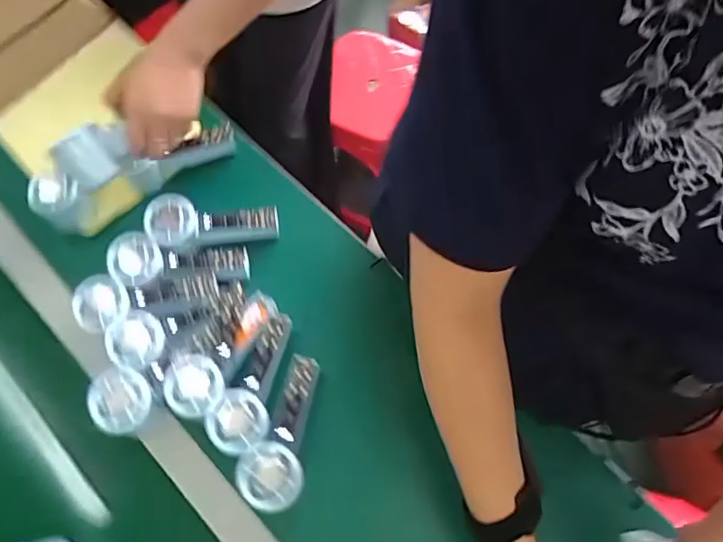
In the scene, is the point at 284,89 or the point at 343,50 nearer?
the point at 284,89

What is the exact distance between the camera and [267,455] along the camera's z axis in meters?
0.499

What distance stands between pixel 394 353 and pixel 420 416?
7.3 cm

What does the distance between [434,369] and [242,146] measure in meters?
0.459

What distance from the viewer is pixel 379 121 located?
1.071m

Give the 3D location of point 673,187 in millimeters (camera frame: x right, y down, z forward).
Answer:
(127, -34, 208)

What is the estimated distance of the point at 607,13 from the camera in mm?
248

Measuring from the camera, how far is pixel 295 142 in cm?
105.6

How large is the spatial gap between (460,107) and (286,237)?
0.436m

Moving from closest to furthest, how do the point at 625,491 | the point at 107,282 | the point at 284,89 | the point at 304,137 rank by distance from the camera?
the point at 625,491 < the point at 107,282 < the point at 284,89 < the point at 304,137

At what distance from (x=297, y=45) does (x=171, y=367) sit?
61.8 cm

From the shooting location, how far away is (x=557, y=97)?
280 millimetres

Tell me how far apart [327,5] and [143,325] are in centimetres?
61.2

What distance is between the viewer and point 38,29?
0.742m

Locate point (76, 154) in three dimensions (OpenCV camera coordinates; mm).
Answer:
(-296, -121, 531)

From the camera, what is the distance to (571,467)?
1.655 feet

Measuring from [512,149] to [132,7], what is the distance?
1093 millimetres

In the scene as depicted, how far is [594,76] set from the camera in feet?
0.894

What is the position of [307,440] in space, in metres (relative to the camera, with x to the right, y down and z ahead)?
(-0.057, 0.179, 0.540)

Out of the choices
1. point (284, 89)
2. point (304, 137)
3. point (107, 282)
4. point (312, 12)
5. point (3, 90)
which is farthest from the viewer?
point (304, 137)

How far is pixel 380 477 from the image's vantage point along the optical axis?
1.749ft

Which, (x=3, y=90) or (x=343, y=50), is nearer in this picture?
(x=3, y=90)

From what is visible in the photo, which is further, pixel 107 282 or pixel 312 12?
pixel 312 12
